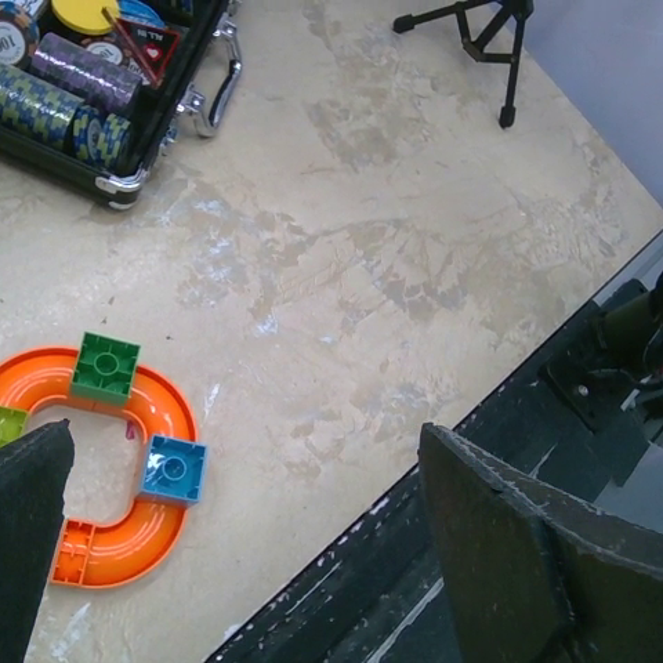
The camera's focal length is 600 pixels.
To bring the tool in line with the orange toy, nudge it left.
The TCP must translate sideways to align with the blue brick, by 1.8 in to the left.
